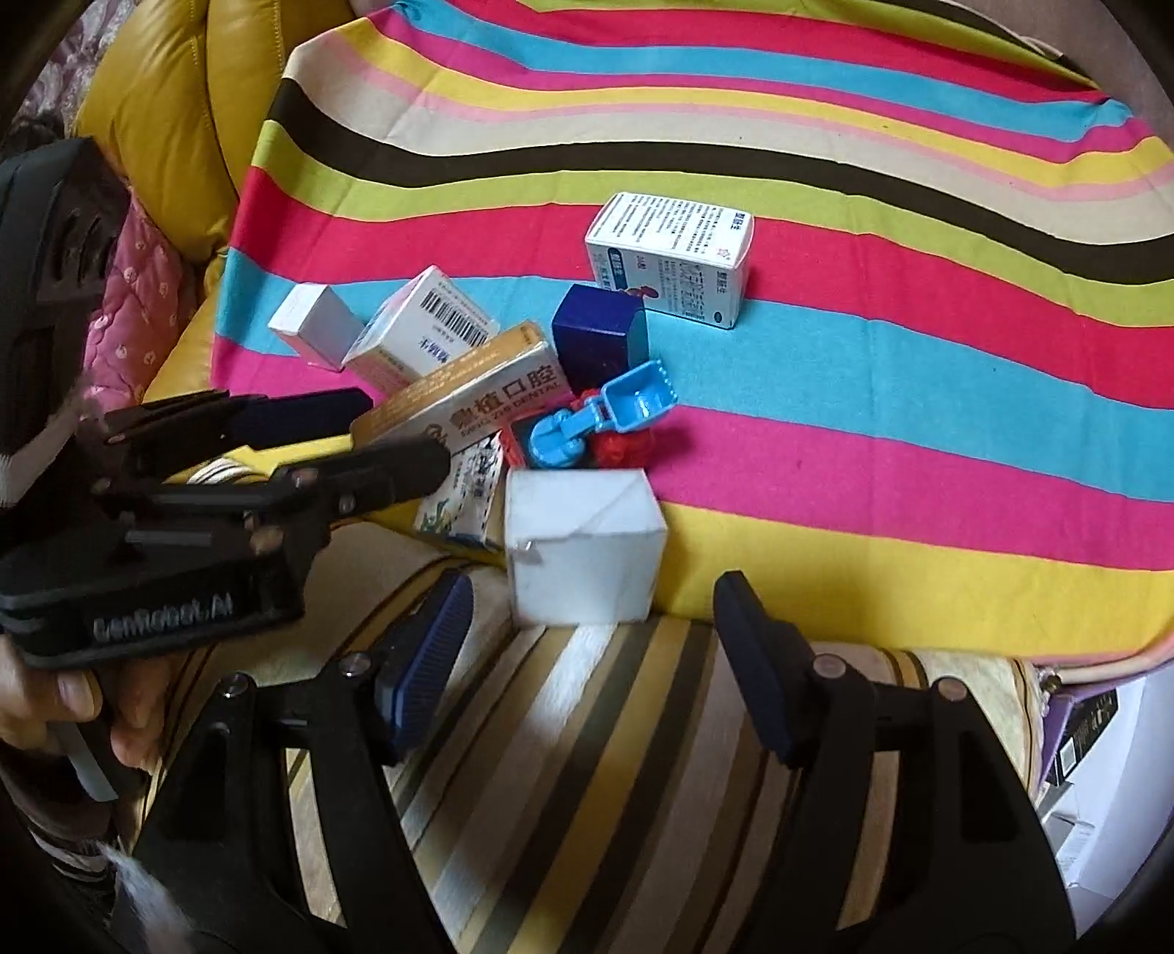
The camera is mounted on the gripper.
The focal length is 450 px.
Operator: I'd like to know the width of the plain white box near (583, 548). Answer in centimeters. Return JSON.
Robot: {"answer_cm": 4.3}
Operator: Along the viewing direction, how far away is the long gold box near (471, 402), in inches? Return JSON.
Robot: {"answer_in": 5.8}
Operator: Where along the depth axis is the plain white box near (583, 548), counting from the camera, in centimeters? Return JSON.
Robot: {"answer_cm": 11.6}
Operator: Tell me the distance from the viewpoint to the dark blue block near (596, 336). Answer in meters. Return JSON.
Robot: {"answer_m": 0.148}
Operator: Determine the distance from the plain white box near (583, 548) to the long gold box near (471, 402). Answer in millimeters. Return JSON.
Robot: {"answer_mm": 64}
